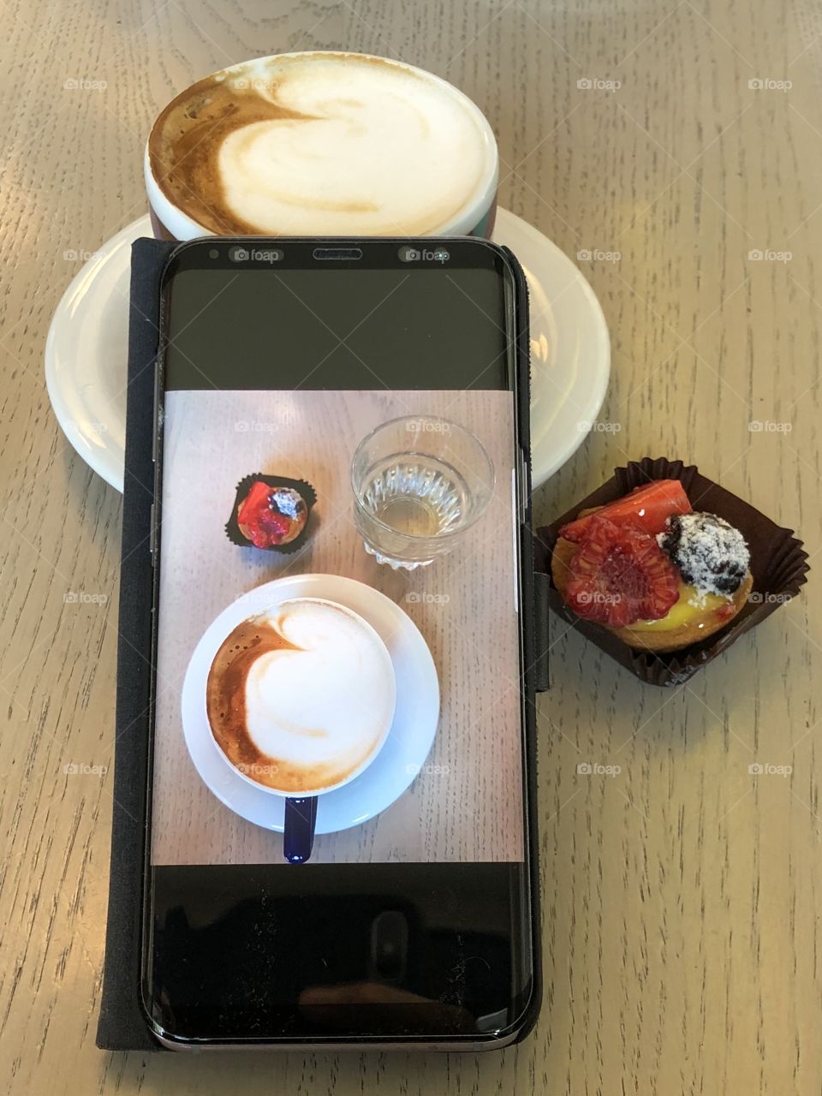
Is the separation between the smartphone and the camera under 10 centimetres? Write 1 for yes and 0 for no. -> 0
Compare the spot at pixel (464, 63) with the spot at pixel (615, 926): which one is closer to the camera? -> the spot at pixel (615, 926)
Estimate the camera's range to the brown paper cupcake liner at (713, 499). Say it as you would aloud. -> thirty centimetres
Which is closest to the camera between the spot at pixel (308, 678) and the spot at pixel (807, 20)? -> the spot at pixel (308, 678)
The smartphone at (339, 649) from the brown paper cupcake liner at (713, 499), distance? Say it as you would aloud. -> ten centimetres
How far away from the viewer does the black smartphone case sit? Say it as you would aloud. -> twenty-six centimetres
